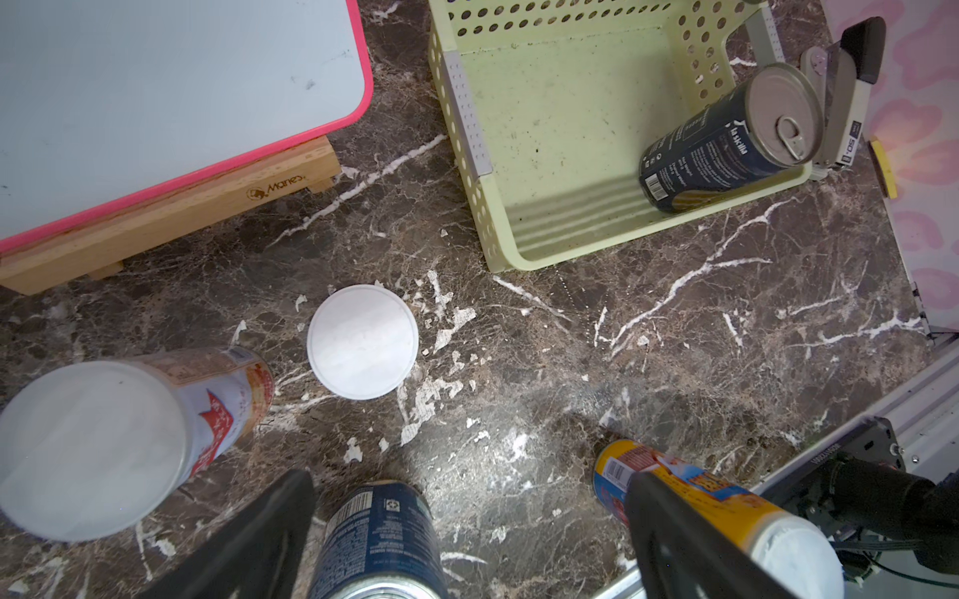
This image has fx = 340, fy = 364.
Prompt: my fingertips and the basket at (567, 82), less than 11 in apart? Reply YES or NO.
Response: NO.

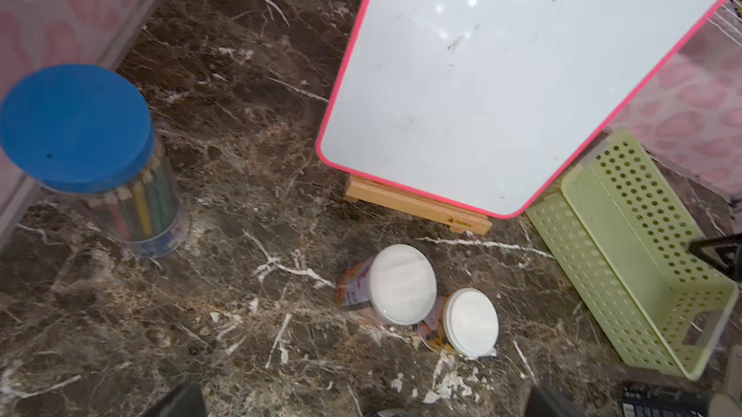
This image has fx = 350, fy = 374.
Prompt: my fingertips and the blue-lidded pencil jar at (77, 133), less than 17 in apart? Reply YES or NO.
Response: YES.

